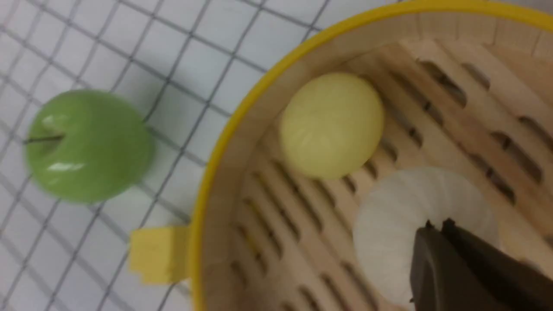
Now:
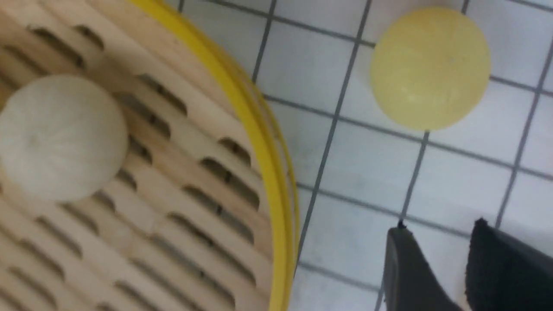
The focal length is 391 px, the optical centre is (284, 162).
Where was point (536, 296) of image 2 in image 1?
on the gripper
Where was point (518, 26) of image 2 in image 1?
out of view
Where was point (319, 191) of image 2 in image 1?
out of view
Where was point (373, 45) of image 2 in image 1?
out of view
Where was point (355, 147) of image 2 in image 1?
out of view
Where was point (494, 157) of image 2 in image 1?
out of view
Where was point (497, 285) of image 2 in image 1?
on the gripper
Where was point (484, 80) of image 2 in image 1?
out of view
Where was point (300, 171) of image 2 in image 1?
out of view
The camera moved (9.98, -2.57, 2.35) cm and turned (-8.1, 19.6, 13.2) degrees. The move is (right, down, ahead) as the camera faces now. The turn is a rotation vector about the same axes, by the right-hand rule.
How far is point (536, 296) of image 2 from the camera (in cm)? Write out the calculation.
Match in image 1: it moves with the camera, so can't triangulate
Depth by eye ≈ 8.0 cm
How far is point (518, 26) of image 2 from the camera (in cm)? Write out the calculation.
Match in image 1: out of view, so can't triangulate
Depth by eye ≈ 20.6 cm
